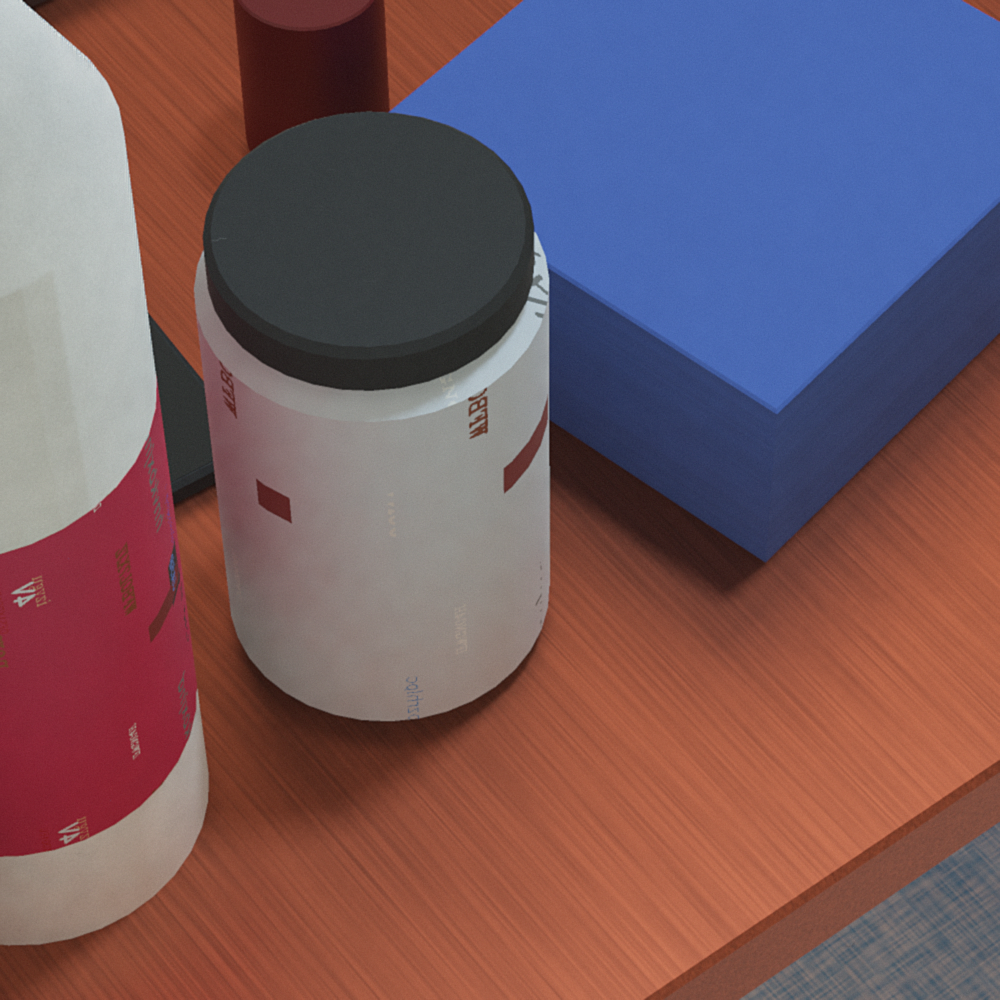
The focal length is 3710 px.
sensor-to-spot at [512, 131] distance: 97.8 cm
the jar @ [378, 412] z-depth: 83.8 cm
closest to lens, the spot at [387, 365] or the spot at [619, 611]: the spot at [387, 365]
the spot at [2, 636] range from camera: 80.1 cm
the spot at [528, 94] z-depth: 98.6 cm
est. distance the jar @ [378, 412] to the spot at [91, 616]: 8.1 cm
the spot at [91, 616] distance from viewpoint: 81.1 cm
